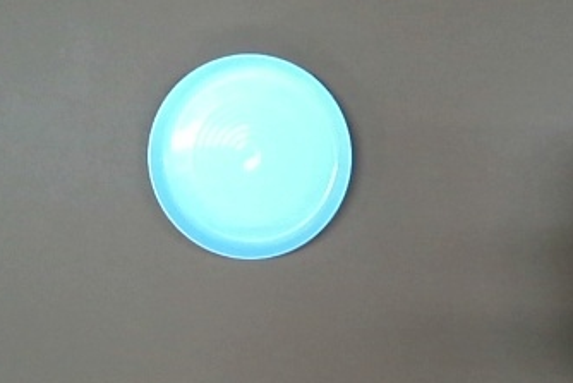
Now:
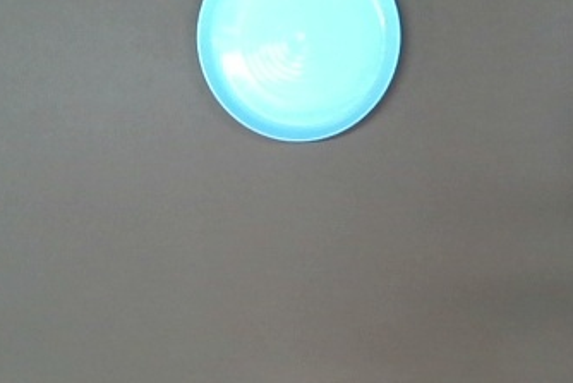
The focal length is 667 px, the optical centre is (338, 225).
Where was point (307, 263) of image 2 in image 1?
[244, 379]
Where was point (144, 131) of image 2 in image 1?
[86, 235]
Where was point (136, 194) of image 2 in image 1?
[72, 298]
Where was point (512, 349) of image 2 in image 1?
out of view
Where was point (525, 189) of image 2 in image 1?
[466, 318]
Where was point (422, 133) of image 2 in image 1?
[368, 256]
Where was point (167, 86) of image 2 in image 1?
[113, 192]
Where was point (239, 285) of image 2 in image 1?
out of view
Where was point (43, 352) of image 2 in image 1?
out of view
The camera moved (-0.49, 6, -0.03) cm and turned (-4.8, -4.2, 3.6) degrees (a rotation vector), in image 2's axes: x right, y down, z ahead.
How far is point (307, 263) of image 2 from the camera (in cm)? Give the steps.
Same point in image 1: (244, 379)
Lens distortion: small
Corrected for the turn = (244, 379) rotated by (4.8, 4.2, -3.6) degrees = (302, 324)
Disparity in y = 324 − 263 = 61 px
Pixels from centre = 324 − 225 = 99 px
Depth = (focal length × move down − pixels from centre × move ahead) ÷ disparity = (667 × 6 − 99 × (-0.03)) ÷ 61 = (4002 − (-2.97)) ÷ 61 = 4004.97 ÷ 61 = 65.7 cm
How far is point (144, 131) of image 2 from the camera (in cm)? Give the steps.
Same point in image 1: (86, 235)
Lens distortion: small
Corrected for the turn = (86, 235) rotated by (4.8, 4.2, -3.6) degrees = (140, 193)
Disparity in y = 193 − 131 = 62 px
Pixels from centre = 193 − 225 = -32 px
Depth = (focal length × move down − pixels from centre × move ahead) ÷ disparity = (667 × 6 − (-32) × (-0.03)) ÷ 62 = (4002 − 0.96) ÷ 62 = 4001.04 ÷ 62 = 64.5 cm
